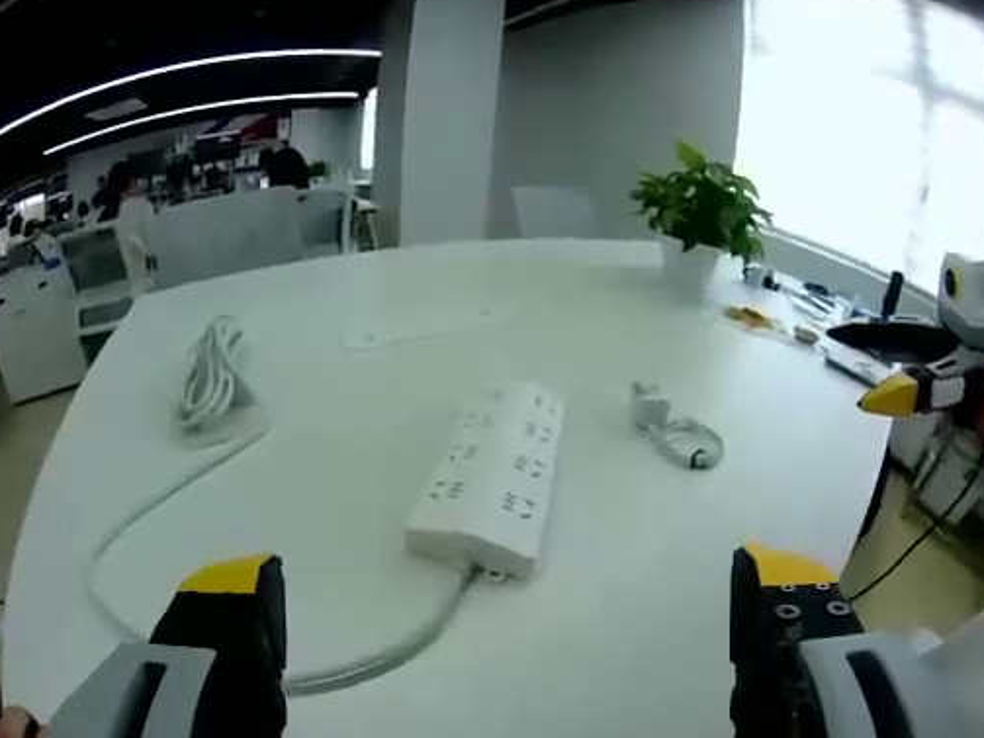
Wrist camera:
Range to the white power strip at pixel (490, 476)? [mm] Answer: 298mm
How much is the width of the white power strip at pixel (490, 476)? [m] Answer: 0.092m
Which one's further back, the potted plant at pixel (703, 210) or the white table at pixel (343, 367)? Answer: the potted plant
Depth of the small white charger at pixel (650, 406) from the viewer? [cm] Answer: 40.8cm
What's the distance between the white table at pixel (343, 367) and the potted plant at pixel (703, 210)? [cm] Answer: 81.0cm
